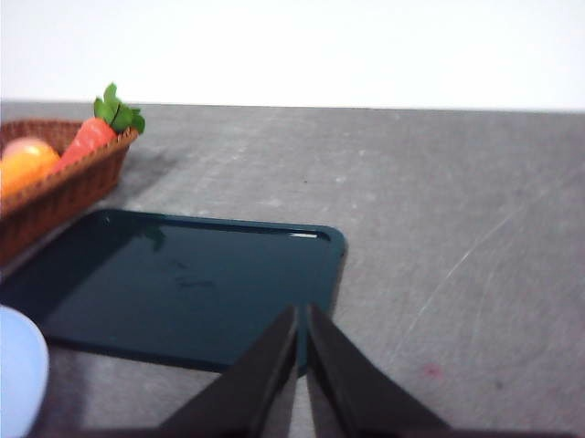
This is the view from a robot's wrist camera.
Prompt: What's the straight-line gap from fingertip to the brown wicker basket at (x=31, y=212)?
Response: 346 mm.

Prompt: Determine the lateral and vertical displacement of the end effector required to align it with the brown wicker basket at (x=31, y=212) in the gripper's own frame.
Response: Left by 240 mm, down by 57 mm.

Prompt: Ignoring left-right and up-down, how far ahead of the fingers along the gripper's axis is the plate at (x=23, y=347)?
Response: 115 mm.

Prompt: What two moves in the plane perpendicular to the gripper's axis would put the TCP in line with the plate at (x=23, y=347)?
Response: Left by 180 mm, down by 103 mm.

